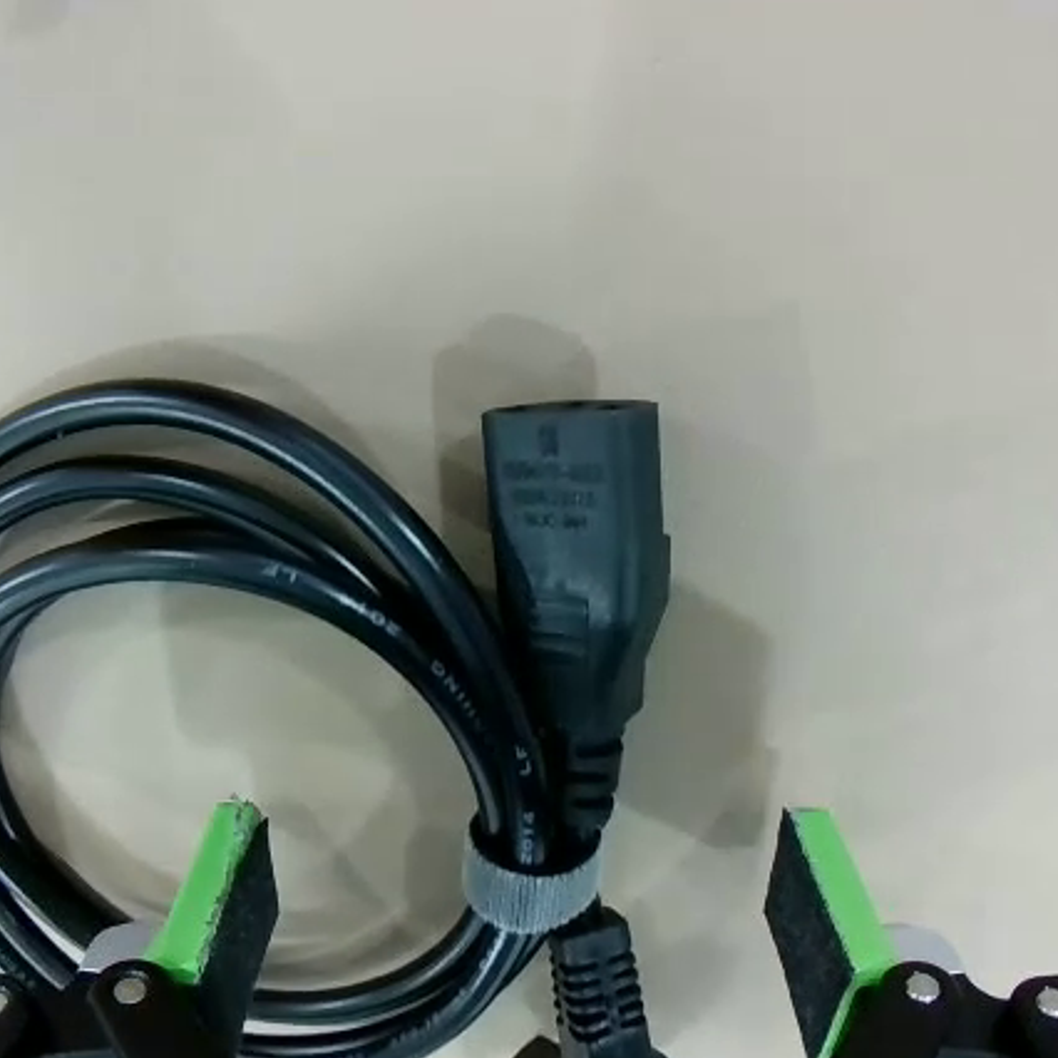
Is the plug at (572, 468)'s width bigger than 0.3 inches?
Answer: Yep.
